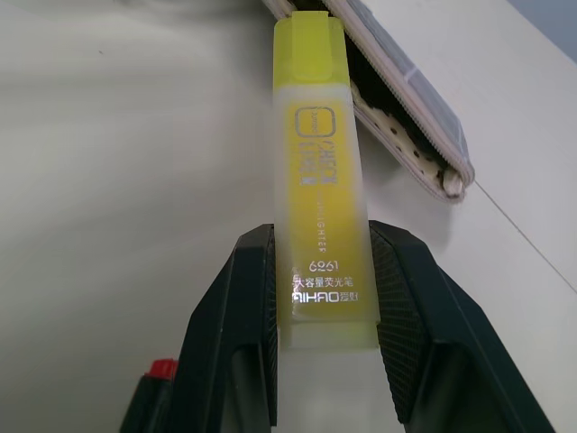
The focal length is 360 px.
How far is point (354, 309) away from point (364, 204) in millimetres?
28

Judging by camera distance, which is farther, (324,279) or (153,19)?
(153,19)

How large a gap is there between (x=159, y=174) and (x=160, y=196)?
0.034 feet

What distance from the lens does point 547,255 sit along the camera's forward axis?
8.72 inches

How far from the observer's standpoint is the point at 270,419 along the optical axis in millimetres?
68

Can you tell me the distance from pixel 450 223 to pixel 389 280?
0.14 metres

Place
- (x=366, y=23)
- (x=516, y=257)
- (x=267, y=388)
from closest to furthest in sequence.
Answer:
(x=267, y=388)
(x=366, y=23)
(x=516, y=257)

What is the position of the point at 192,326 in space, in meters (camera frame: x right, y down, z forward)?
(-0.016, 0.019, 0.062)

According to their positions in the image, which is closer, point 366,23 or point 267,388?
point 267,388

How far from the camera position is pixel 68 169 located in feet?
0.42

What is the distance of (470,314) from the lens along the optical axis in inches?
2.44

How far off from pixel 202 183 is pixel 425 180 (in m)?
0.10

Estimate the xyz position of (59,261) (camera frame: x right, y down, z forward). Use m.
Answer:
(-0.070, 0.014, 0.110)

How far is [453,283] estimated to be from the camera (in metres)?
0.07

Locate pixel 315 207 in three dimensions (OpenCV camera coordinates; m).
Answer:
(0.008, -0.002, 0.088)

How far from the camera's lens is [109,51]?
162 millimetres

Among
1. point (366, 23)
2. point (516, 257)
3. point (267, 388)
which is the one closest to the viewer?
point (267, 388)

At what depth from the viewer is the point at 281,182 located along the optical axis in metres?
0.09

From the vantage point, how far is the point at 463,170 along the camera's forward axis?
15.3 centimetres

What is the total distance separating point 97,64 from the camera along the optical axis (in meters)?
0.16

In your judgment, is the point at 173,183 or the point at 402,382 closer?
the point at 402,382

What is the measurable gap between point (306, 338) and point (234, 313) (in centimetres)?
2.2
